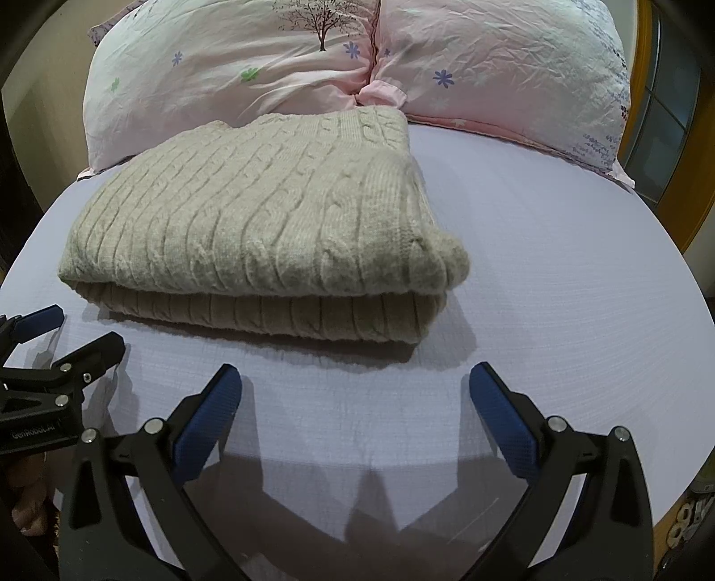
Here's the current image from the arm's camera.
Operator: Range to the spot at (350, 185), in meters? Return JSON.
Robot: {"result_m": 0.100}
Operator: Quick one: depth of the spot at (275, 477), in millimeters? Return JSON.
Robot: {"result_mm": 86}
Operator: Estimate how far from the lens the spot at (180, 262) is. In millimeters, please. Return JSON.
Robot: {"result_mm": 91}
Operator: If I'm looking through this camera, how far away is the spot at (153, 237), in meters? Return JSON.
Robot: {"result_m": 0.092}
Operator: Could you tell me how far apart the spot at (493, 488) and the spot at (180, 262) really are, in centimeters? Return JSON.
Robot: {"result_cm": 15.5}
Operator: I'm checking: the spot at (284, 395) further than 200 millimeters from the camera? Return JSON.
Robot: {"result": false}
